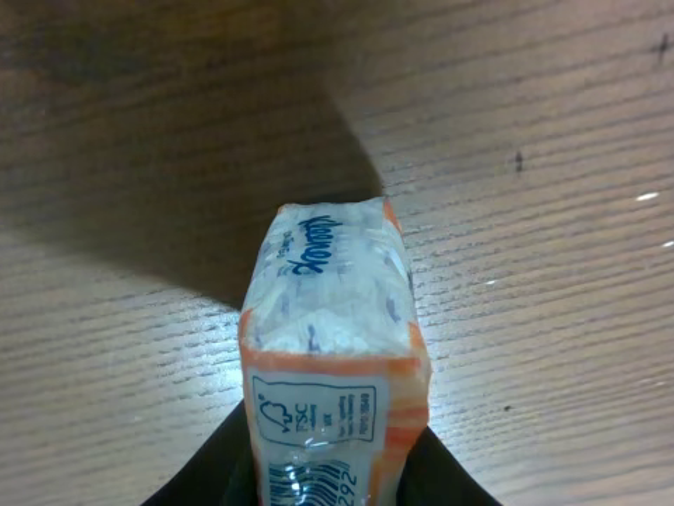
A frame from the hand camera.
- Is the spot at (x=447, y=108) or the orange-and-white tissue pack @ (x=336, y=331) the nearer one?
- Between the spot at (x=447, y=108) and the orange-and-white tissue pack @ (x=336, y=331), the one more in the foreground is the orange-and-white tissue pack @ (x=336, y=331).
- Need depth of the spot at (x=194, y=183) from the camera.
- By my estimate, the spot at (x=194, y=183) is 9.7 cm from the camera.
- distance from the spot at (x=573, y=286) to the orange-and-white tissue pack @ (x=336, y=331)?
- The vector from the spot at (x=573, y=286) to the orange-and-white tissue pack @ (x=336, y=331) has a length of 8.9 cm.
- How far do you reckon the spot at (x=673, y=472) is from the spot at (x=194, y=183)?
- Measured in 3D, the distance from the spot at (x=673, y=472) to the spot at (x=194, y=183) is 19.6 cm.
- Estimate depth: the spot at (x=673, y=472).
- The spot at (x=673, y=472) lies at roughly 17.1 cm from the camera.
